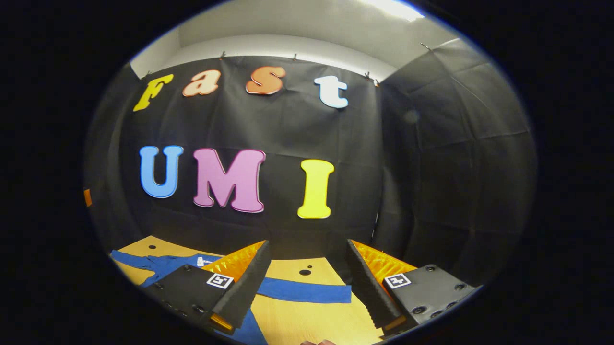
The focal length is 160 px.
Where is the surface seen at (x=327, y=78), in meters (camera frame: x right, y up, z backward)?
(0.124, 0.688, -0.769)

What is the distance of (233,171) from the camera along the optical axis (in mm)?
629

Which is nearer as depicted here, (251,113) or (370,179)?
(251,113)

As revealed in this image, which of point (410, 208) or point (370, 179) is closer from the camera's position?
point (410, 208)

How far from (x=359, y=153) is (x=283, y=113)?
0.466 metres

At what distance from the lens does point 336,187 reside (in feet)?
2.479

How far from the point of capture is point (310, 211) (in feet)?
2.348

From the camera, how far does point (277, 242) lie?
68.9 centimetres

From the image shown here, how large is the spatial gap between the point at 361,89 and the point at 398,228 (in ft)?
3.332

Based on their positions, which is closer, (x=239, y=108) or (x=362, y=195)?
(x=239, y=108)

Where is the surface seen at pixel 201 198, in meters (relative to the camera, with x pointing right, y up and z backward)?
(-0.506, -0.120, -0.594)

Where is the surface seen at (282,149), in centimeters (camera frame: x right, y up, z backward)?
(-11.8, 14.1, -68.9)

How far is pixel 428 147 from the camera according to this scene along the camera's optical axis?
1.921 ft

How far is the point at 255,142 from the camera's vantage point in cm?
65.7

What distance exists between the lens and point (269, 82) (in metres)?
0.683

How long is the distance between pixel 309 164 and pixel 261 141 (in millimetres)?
257

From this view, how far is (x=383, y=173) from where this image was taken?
843 mm

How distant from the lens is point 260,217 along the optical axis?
0.662 metres

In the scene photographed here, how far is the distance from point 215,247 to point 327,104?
1.070 metres

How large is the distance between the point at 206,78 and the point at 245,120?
471mm

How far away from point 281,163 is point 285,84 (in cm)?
52.4
